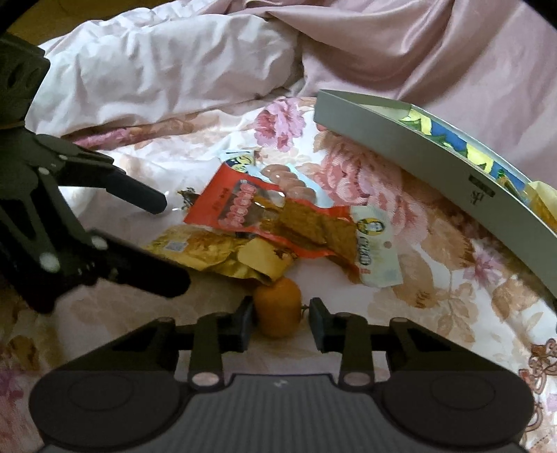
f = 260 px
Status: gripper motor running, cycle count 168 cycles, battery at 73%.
The yellow packet near (212, 253) to the grey box near (418, 157), how far (cm)?

17.2 cm

What's the depth of pixel (161, 323) in this frame (cm)?

8.4 cm

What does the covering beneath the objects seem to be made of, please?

It seems to be made of fabric.

From the camera's point of view, which is nearer: the grey box near (418, 157) or pixel (218, 367)?

pixel (218, 367)

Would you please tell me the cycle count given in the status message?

168 cycles.

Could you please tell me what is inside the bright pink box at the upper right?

The box is actually grey; it holds colourful items.

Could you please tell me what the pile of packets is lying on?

A floral-patterned cloth.

Depth reading at the spot near (279, 308) (cm)?

13.5 cm

